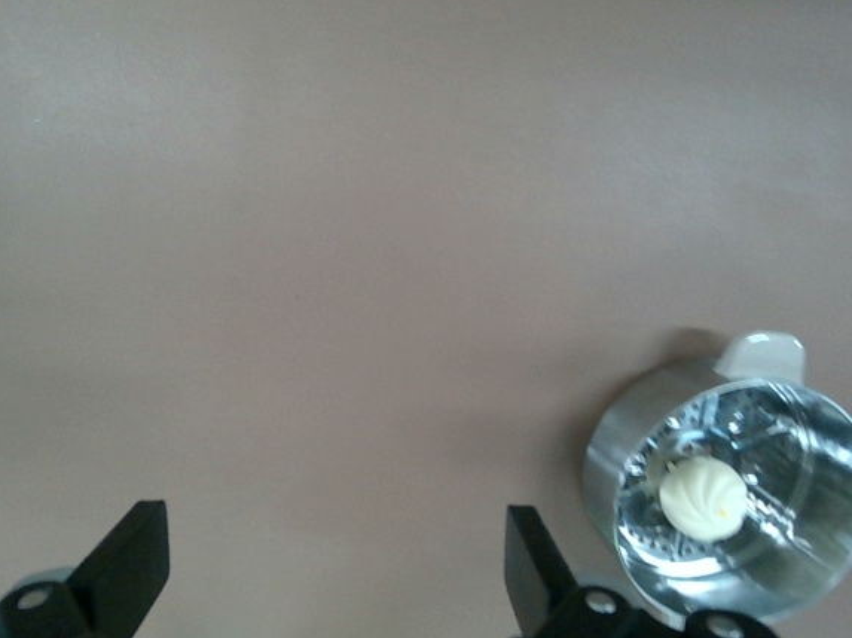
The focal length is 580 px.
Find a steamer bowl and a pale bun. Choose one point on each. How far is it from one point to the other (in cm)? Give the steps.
Steamer bowl: pixel (614, 464), depth ≈ 51.0 cm
Pale bun: pixel (705, 494), depth ≈ 53.6 cm
Gap in the image plane ≈ 10.3 cm
Depth gap = 53.6 - 51.0 = 2.6 cm
Distance = √(gap in the image plane² + depth gap²) = √(10.3² + 2.6²) = 10.6 cm
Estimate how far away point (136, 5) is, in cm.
48.3
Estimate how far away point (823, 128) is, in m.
0.518
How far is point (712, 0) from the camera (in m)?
0.495
